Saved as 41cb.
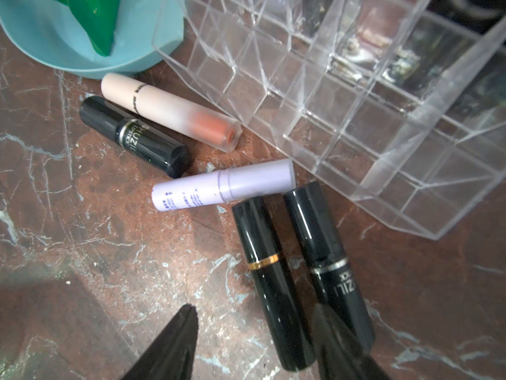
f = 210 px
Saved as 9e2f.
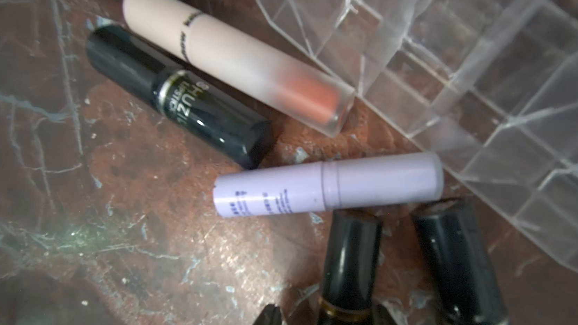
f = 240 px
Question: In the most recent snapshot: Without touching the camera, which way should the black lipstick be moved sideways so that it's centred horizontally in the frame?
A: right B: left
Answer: A

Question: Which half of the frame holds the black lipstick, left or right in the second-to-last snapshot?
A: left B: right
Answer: A

